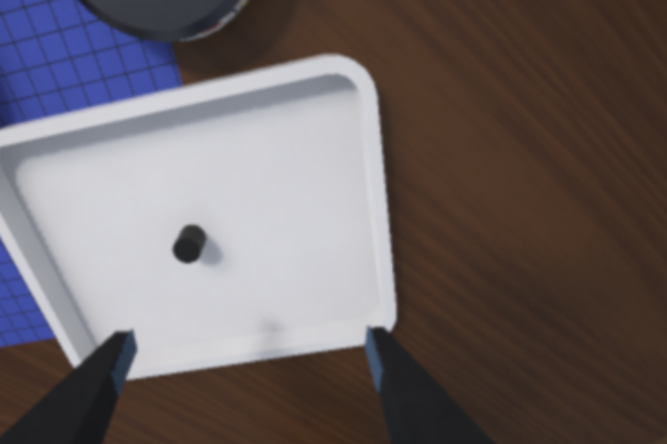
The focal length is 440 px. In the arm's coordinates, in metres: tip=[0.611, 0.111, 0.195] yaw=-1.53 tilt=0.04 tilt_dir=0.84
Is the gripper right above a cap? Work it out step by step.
Cap: pixel (189, 243)
Spot straight below the gripper: (264, 231)
Offset right in the picture ≈ -0.038 m
Offset up in the picture ≈ 0.002 m
Picture right, in the arm's axes = (cos(yaw), sin(yaw)) = (cos(-1.53), sin(-1.53)) = (0.041, -0.999)
Picture up, in the arm's axes = (-sin(yaw), cos(yaw)) = (0.999, 0.041)
Move = offset right × picture right + offset up × picture up = -0.038 × (0.041, -0.999) + 0.002 × (0.999, 0.041) = (0.000, 0.038) m
Goal = tip + move = (0.611, 0.111) + (0.000, 0.038) = (0.611, 0.149) m
Length of the move = √(0.000² + 0.038²) = 0.038 m
Lined up (within 0.02 m)? 0.038 ≥ 0.02, so no
